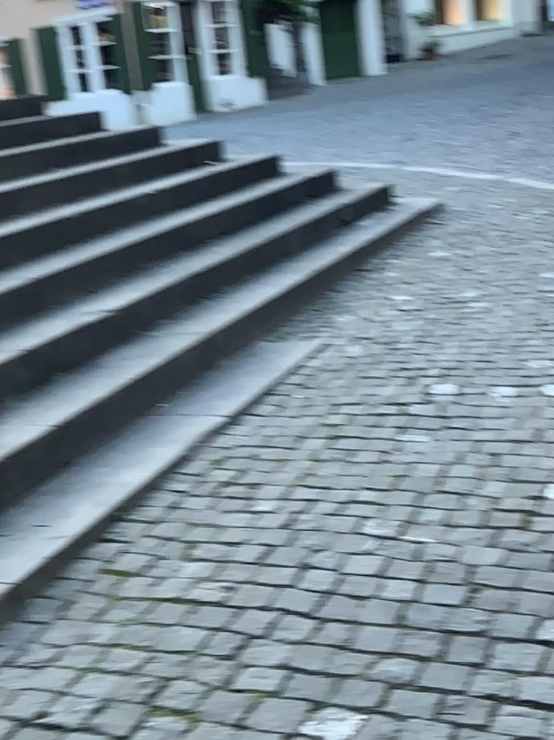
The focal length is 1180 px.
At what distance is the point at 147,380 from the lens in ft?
14.4

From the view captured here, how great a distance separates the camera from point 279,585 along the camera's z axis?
9.52 feet

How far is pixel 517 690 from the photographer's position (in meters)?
2.36

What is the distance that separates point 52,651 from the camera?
8.82 feet

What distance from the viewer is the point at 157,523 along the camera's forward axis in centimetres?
330

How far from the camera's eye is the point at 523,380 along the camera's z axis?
4.22m

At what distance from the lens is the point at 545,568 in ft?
9.35

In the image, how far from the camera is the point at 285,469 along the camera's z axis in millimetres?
3630

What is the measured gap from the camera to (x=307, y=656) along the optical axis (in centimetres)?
256
